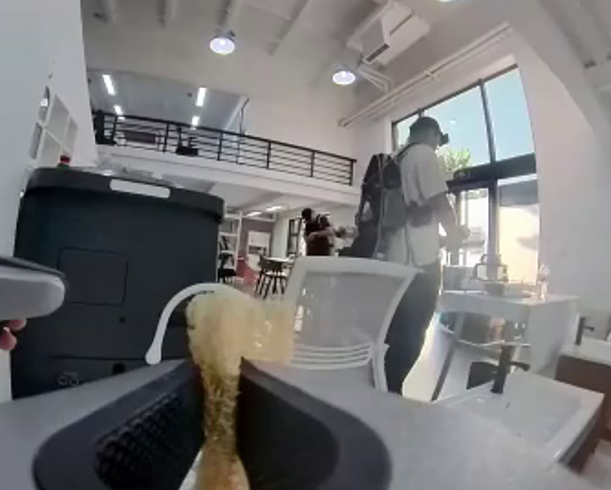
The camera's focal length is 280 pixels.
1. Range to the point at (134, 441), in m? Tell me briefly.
Looks like 0.06 meters.
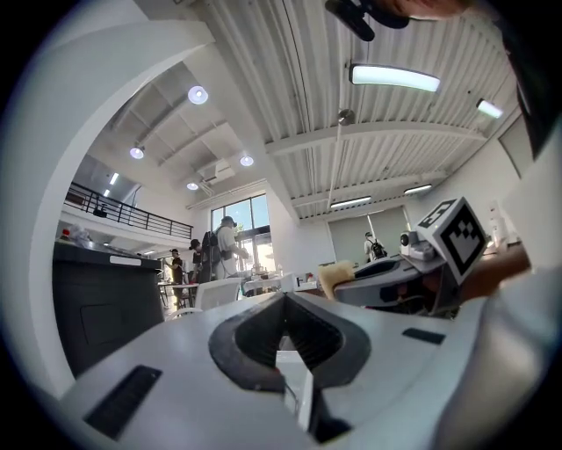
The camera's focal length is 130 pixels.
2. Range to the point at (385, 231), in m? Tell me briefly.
Looks like 4.49 meters.
